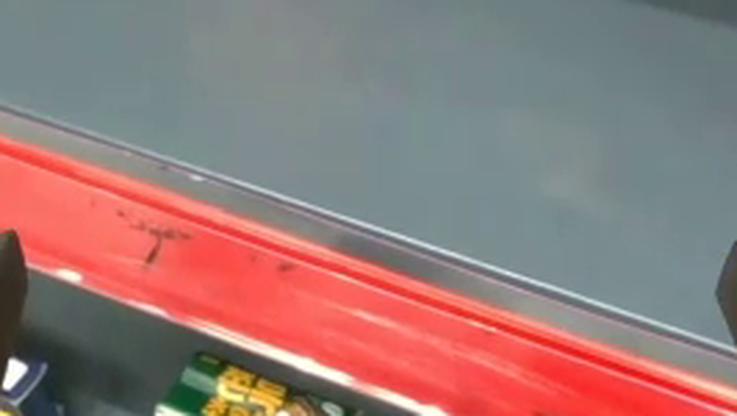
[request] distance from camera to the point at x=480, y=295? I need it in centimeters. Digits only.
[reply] 25.8
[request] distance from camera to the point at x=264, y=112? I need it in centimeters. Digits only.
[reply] 29.9
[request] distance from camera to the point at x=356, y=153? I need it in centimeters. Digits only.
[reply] 28.9
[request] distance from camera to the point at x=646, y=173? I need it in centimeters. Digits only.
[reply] 29.0
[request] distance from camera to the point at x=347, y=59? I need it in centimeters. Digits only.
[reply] 31.8
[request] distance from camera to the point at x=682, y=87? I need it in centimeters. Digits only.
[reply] 31.8
